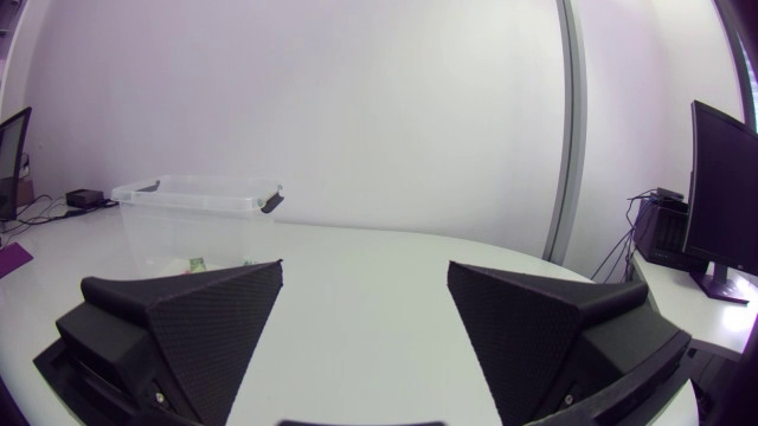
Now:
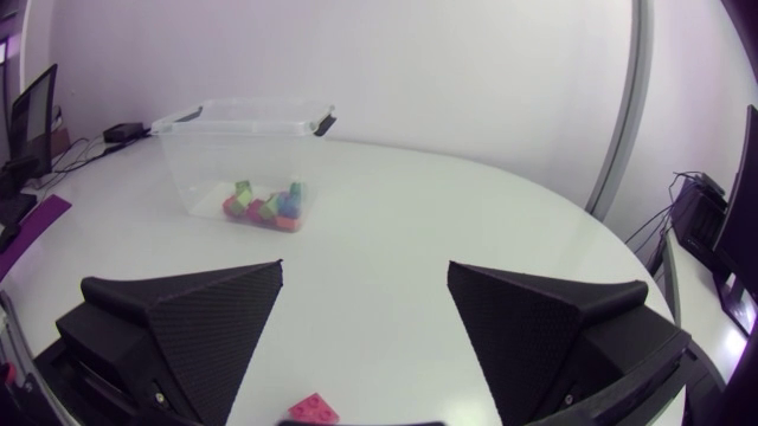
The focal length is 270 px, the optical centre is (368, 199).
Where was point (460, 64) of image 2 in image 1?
[403, 139]
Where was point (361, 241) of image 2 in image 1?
[315, 316]
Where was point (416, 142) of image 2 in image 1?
[365, 219]
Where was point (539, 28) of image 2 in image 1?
[477, 94]
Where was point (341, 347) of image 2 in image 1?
[302, 414]
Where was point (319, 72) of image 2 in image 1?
[270, 154]
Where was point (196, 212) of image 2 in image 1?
hidden
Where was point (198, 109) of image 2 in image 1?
[156, 183]
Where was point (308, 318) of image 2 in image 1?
[266, 388]
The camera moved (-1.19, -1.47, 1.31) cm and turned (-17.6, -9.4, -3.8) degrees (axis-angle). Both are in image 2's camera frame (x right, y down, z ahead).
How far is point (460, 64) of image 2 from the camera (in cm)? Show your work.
In image 1: (403, 139)
Lens distortion: too large to triangulate
Depth by eye ≈ 63.3 cm
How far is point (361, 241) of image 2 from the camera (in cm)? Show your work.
In image 1: (315, 316)
Lens distortion: too large to triangulate
Depth by eye ≈ 40.7 cm
